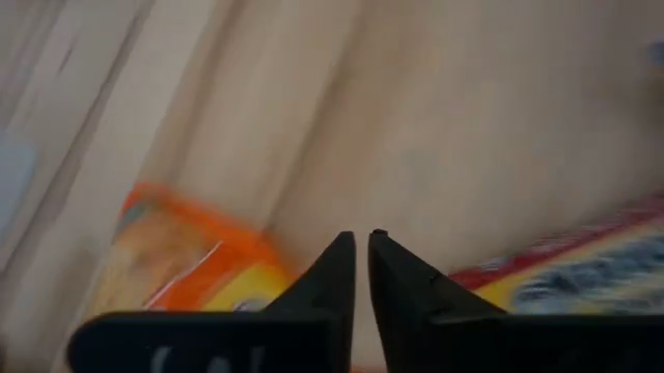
<question>Which has the larger distance to the camera, the orange packet at (183, 275) or the spot at pixel (104, 138)?</question>
<answer>the spot at pixel (104, 138)</answer>
<question>which one is more distant the spot at pixel (114, 31) or the spot at pixel (376, 68)</question>
<answer>the spot at pixel (114, 31)</answer>
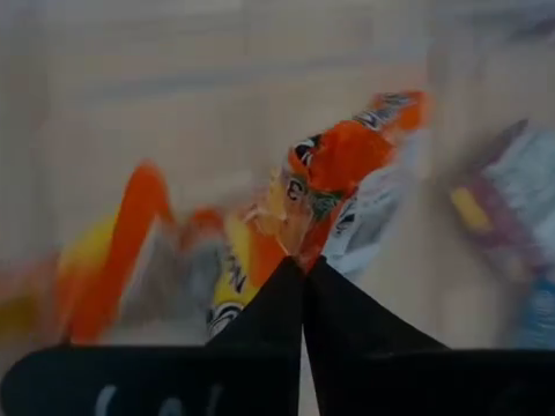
<question>Which has the larger distance to the camera, the spot at pixel (269, 58) or the orange packets at (310, 197)?</question>
<answer>the spot at pixel (269, 58)</answer>
<question>which one is more distant the spot at pixel (526, 20) or the spot at pixel (34, 165)</question>
<answer>the spot at pixel (526, 20)</answer>
